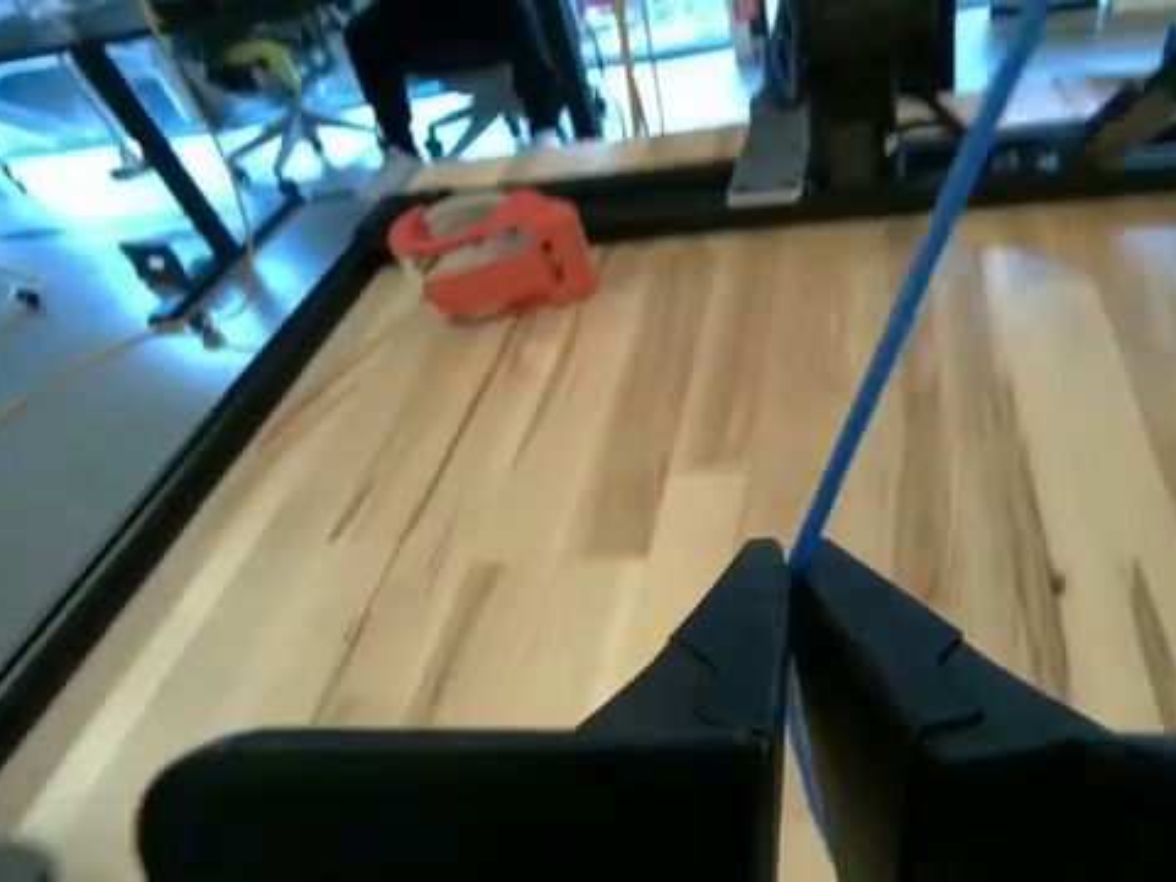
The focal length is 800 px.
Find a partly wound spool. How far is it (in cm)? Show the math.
Location: (493, 248)
Edges: (406, 266), (585, 236)
Size in pixels = √((585 − 406)² + (266 − 236)²) = 181 px
Real size ≈ 11.7 cm
Depth = focal length × real size / size in pixels = 800 × 11.7 / 181 = 51.7 cm
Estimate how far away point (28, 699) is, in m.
0.351
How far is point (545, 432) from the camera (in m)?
0.425
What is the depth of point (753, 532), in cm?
34.9
